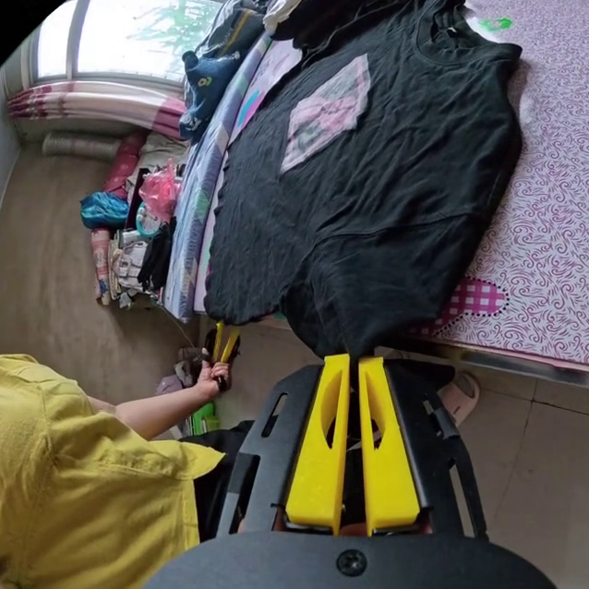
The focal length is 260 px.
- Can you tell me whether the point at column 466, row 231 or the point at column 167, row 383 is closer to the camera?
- The point at column 466, row 231
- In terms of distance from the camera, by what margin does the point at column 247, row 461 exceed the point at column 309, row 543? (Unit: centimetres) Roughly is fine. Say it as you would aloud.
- Three centimetres
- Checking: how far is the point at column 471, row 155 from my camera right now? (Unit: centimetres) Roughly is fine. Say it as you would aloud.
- Seventeen centimetres
